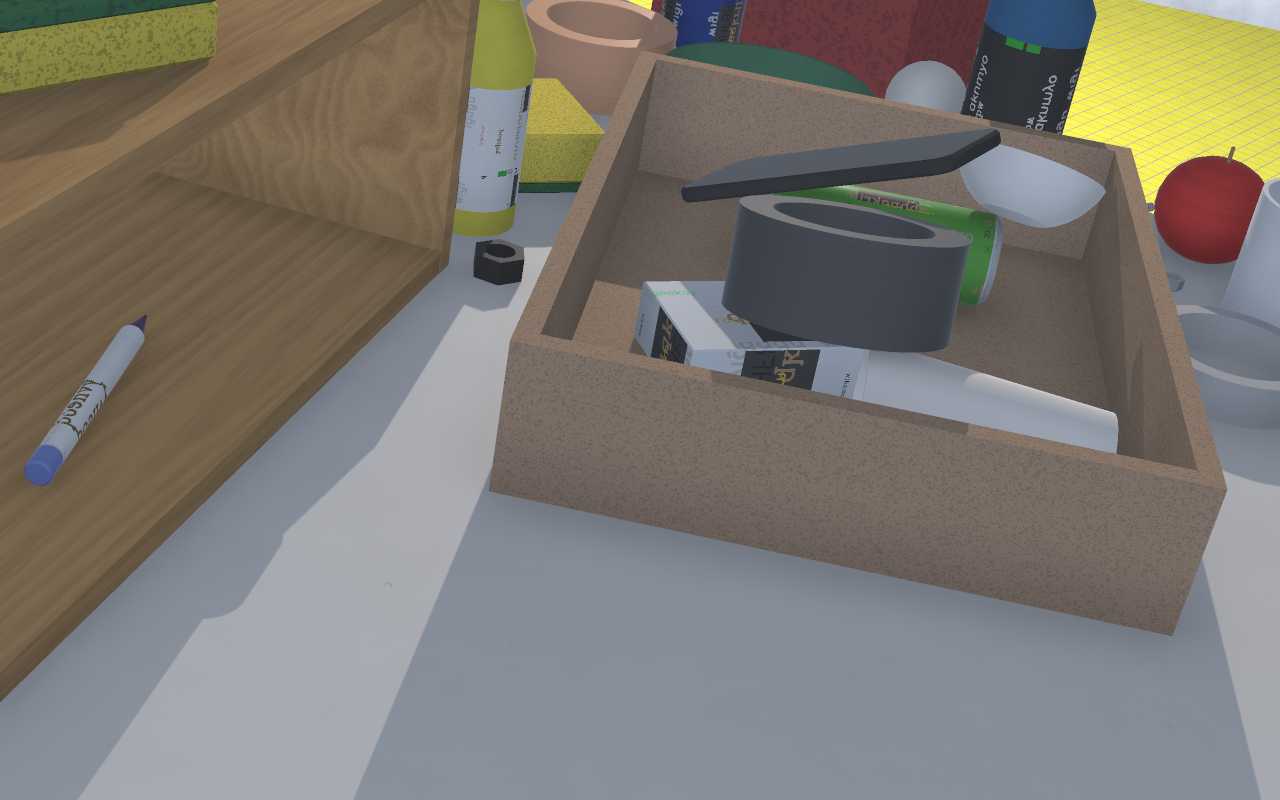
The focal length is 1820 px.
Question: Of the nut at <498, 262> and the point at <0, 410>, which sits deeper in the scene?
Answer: The nut at <498, 262>

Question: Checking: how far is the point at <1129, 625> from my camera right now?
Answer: 77.9 centimeters

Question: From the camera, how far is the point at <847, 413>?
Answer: 75.0 centimeters

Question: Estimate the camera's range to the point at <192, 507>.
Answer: 74.0 centimeters

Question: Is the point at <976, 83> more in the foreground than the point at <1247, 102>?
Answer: Yes

